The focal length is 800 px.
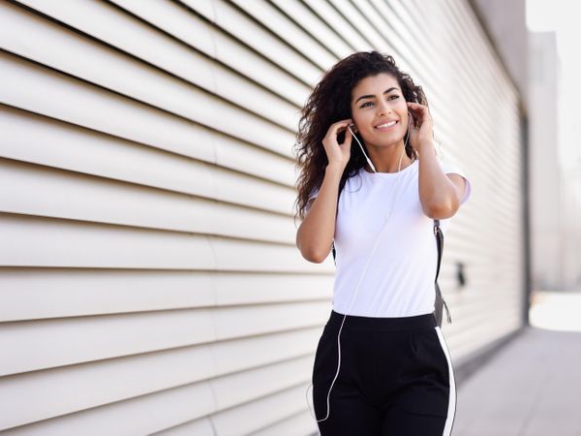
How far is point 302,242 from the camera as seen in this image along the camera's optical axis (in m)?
2.42

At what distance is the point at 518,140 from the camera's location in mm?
15736

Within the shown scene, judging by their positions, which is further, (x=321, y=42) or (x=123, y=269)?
(x=321, y=42)

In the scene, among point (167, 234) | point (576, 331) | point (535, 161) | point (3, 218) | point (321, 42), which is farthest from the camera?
point (535, 161)

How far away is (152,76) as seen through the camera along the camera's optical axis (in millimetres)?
2778

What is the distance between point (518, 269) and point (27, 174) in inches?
573

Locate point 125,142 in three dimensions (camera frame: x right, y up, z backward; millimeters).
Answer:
(-544, 247, -2615)

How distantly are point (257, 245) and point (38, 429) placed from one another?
1701mm

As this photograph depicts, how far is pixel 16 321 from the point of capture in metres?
2.06

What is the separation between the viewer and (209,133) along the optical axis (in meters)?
3.21

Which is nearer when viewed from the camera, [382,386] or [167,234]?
[382,386]

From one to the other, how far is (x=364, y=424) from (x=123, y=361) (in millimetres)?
831

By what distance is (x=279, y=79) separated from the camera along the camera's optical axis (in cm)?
396

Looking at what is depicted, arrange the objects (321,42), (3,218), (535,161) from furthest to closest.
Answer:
(535,161) > (321,42) > (3,218)

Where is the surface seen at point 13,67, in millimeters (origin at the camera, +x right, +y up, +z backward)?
(-720, 391, -2056)

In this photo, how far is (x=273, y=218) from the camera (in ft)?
12.8

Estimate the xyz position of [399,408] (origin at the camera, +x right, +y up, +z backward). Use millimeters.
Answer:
(304, -531, -2225)

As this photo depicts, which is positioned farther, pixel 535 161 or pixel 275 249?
pixel 535 161

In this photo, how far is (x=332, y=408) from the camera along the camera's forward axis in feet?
7.50

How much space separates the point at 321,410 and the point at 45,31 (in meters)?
1.33

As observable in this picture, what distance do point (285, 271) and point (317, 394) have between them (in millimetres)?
1723

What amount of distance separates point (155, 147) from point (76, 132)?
480mm

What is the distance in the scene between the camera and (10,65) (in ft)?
6.71
